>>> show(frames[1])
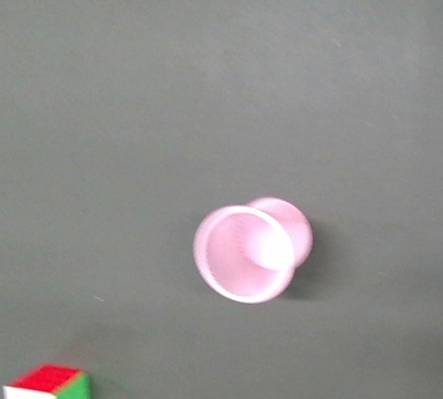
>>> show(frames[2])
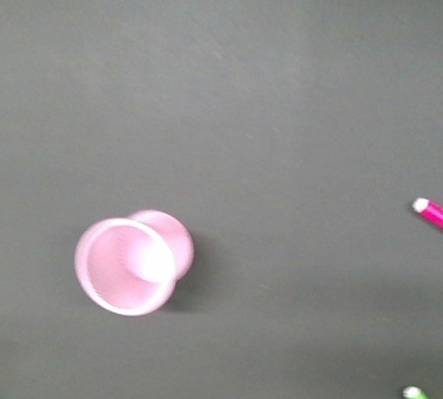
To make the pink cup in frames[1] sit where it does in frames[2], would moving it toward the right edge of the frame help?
no
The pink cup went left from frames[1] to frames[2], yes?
yes
